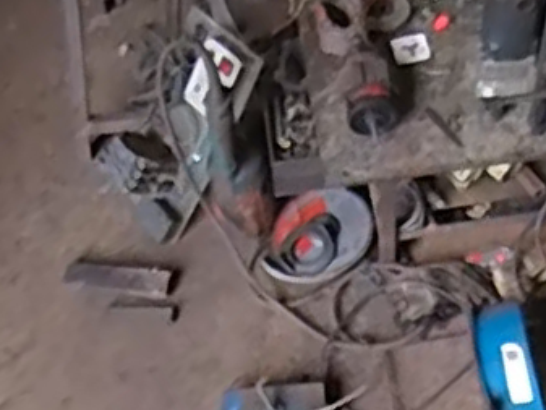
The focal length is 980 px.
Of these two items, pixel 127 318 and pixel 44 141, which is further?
pixel 44 141

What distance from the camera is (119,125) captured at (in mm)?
1731

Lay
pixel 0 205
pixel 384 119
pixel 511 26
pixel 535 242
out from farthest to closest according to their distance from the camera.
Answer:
pixel 0 205, pixel 535 242, pixel 384 119, pixel 511 26

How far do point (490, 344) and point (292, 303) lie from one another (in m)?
0.39

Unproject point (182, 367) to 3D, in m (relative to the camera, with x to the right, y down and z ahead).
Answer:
(-0.142, 0.256, 1.577)

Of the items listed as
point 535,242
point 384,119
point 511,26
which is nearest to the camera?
point 511,26

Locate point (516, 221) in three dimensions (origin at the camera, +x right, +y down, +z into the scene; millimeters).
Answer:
(404, 27, 1601)

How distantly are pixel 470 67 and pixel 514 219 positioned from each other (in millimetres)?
290

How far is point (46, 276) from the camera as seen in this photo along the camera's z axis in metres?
1.66

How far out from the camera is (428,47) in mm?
1499

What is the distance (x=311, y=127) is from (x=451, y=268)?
0.34m

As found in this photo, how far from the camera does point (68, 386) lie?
1.56 m

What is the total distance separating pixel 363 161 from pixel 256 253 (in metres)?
0.31

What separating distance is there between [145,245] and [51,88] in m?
0.41

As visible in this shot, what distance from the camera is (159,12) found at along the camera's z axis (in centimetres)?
197.2

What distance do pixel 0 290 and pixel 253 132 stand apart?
49.1 centimetres

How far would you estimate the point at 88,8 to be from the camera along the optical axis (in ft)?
6.31

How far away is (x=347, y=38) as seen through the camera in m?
1.47

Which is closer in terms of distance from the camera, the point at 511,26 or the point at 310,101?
the point at 511,26

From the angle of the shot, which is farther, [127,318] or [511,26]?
[127,318]

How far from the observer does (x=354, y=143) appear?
4.642 ft

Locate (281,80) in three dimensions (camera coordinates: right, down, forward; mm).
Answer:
(13, -200, 1563)

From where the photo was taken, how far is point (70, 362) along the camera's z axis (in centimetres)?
157.7
